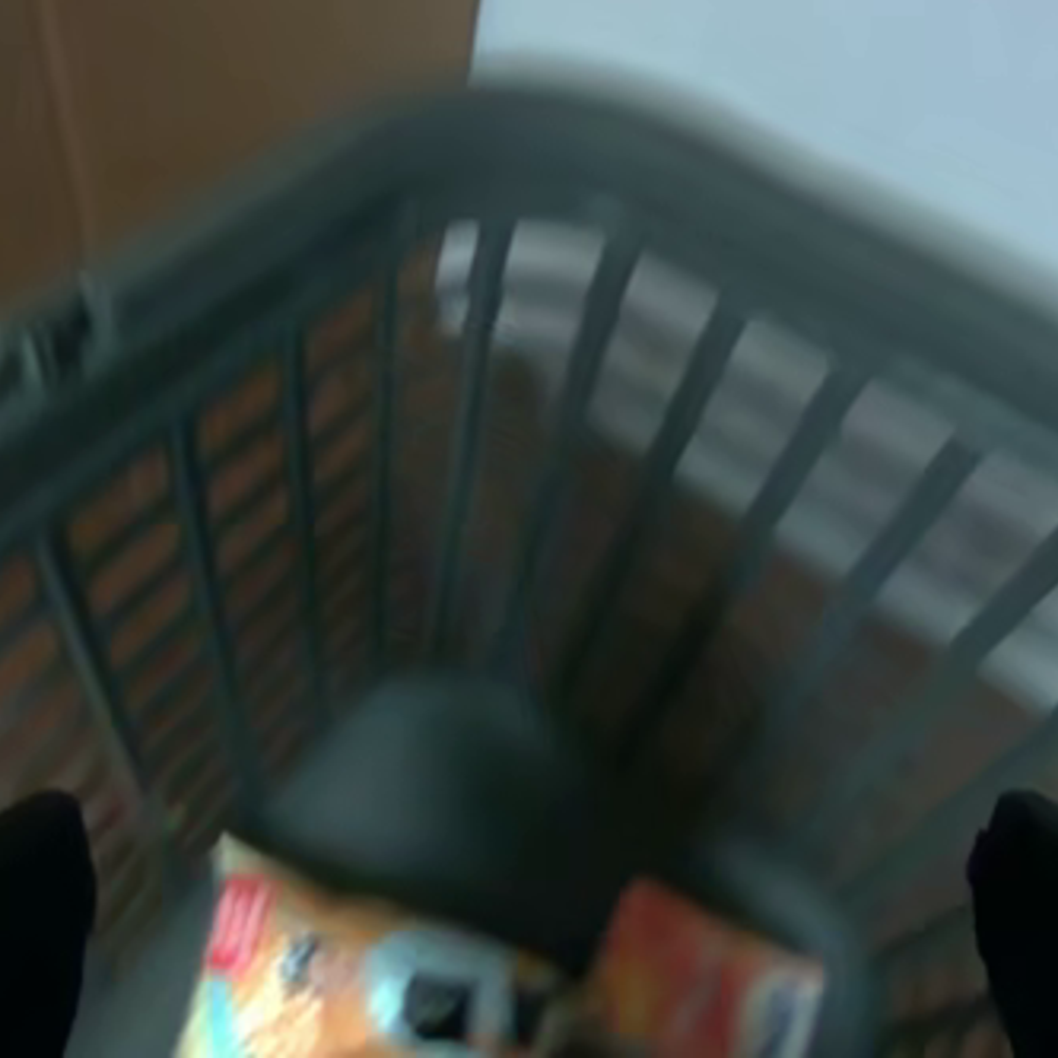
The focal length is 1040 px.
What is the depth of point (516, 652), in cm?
41.5
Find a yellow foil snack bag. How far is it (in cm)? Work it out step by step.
Position in the image: (338, 976)
Endpoints: (207, 947), (544, 1012)
Apparent size = √((544 - 207)² + (1012 - 947)²) = 343 px
Physical size ≈ 10.6 cm
Distance from the camera = focal length × physical size / apparent size = 1040 × 10.6 / 343 = 32.1 cm
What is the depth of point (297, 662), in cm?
33.5
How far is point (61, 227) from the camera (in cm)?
34.5
